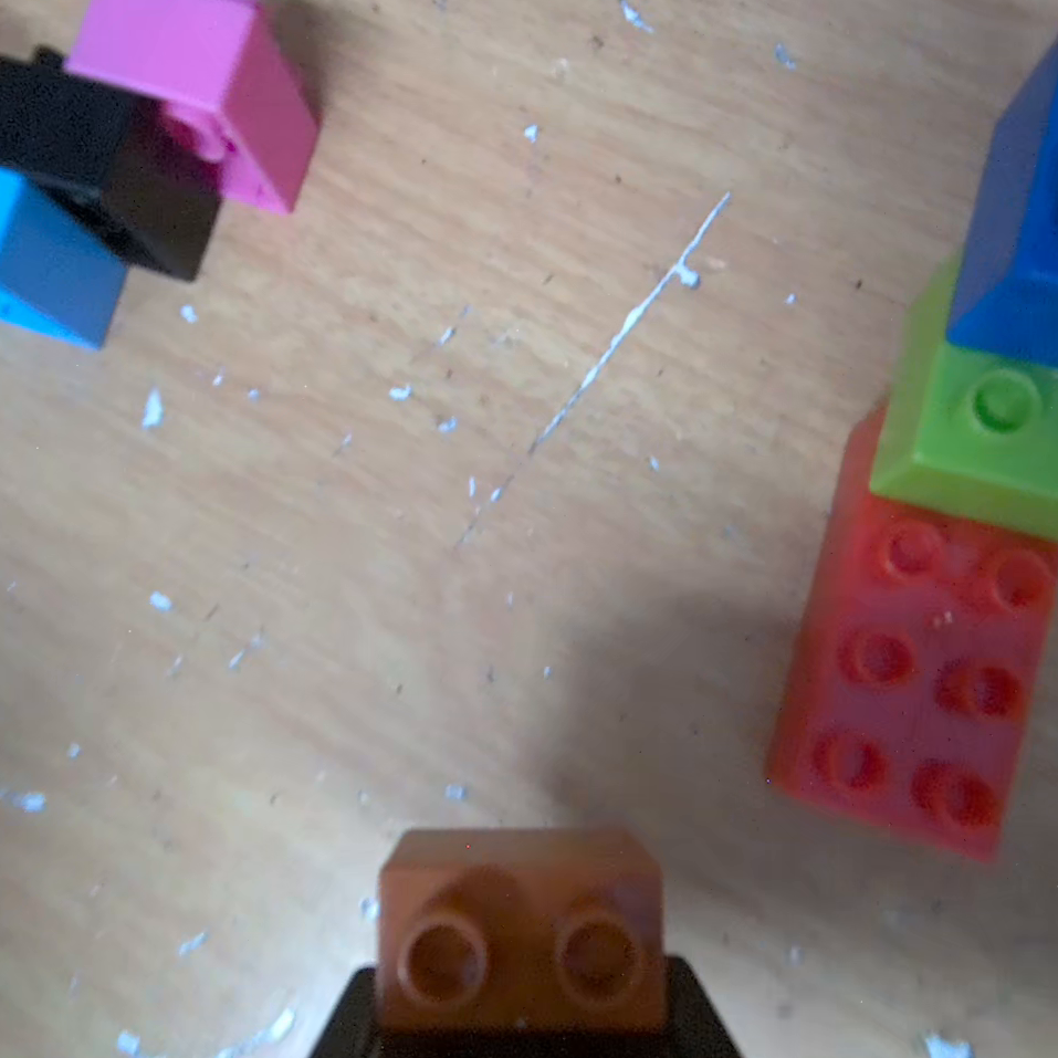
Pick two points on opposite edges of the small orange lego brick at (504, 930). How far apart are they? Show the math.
Physical size ≈ 3.0 cm
Edges: (378, 930), (662, 930)
Apparent size = 662 - 378 = 284 px
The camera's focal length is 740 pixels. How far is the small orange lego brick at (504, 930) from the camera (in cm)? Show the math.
Distance from the camera = focal length * physical size / apparent size = 740 * 3.0 / 284 = 7.8 cm
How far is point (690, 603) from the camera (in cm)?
14.3
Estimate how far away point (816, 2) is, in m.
0.151
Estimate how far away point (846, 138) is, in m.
0.147
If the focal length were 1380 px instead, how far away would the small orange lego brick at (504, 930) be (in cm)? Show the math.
Distance from the camera = focal length * physical size / apparent size = 1380 * 3.0 / 284 = 14.6 cm
